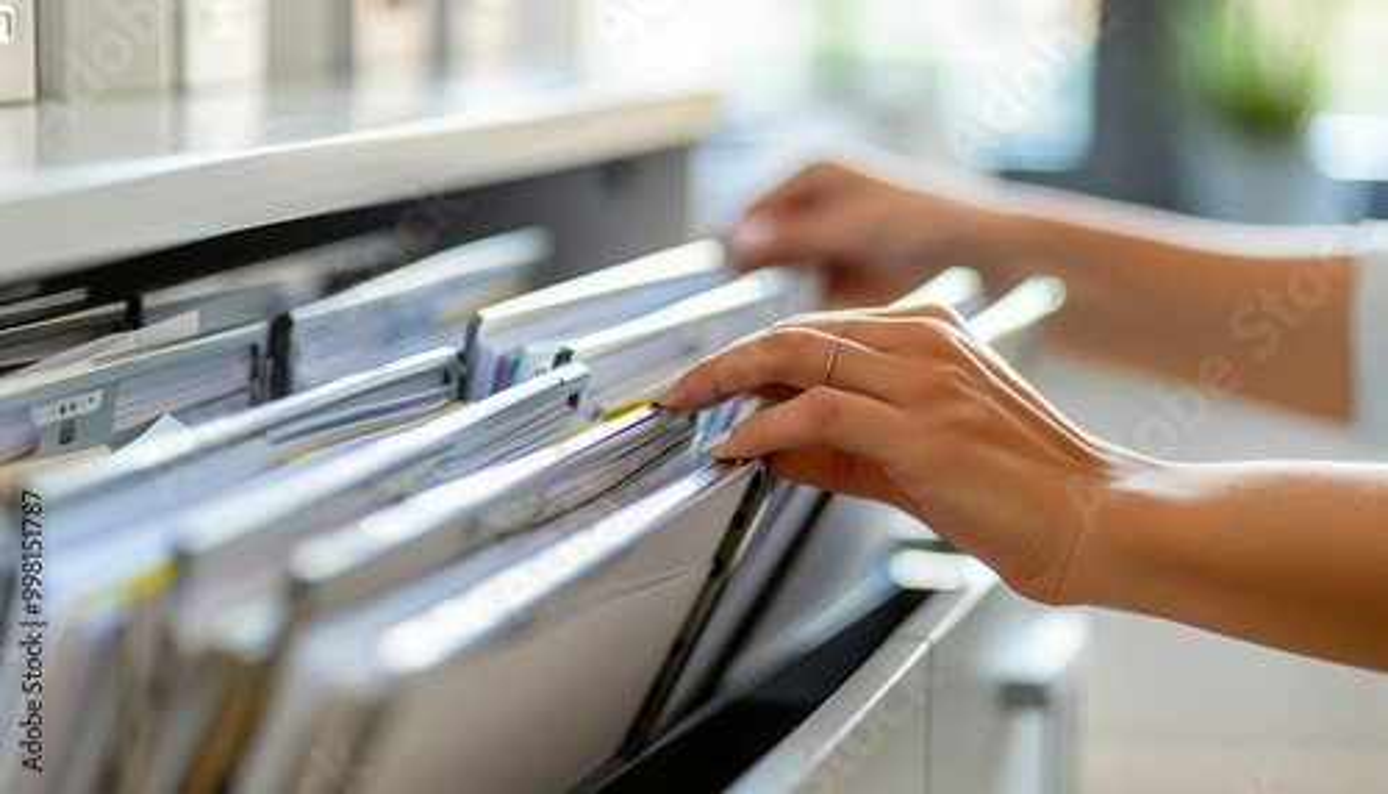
What's farther from the viewpoint: the spot at pixel (18, 406) or the hanging file folder near (403, 309)?
hanging file folder near (403, 309)
Give me the range from the camera to the spot at pixel (18, 403). Report lengths in meters. No need to be exact. Number only.
1.2
For this photo, is the spot at pixel (403, 670) or the spot at pixel (420, 220) closer to the camera?
spot at pixel (403, 670)
